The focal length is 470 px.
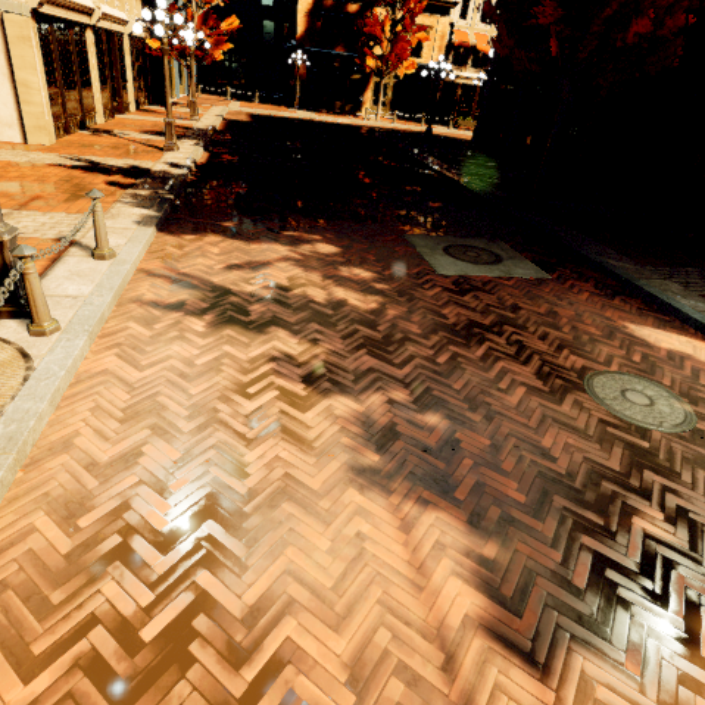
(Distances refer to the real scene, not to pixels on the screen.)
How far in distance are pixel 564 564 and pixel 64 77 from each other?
17.0 m

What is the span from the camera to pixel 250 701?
7.54 ft

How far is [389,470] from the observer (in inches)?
144

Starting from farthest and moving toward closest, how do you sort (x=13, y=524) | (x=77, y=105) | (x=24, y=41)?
(x=77, y=105) > (x=24, y=41) > (x=13, y=524)

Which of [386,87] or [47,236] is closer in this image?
[47,236]

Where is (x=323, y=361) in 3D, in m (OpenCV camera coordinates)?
(-0.30, 0.08, 4.87)

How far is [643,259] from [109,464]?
9628 mm

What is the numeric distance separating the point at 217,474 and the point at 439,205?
394 inches

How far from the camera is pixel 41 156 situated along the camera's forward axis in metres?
10.9

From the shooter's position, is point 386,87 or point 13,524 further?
point 386,87

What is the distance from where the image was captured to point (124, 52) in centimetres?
1925

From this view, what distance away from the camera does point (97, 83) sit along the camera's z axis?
16.0 m

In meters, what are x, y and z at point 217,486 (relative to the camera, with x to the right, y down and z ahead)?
(-0.94, 0.92, 3.34)

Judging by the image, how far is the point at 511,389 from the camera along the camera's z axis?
189 inches

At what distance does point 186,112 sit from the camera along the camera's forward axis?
2303cm

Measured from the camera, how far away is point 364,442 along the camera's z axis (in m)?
3.89

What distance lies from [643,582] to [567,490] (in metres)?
0.75

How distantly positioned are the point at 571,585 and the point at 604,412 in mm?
2144

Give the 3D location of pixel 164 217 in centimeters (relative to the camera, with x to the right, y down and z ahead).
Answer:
(-335, -242, 824)

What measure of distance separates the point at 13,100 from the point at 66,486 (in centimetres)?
1305

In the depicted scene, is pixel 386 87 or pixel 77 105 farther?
pixel 386 87

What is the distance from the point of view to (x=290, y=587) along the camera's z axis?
2.78 m

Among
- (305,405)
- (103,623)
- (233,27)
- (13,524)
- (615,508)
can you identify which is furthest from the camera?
(233,27)
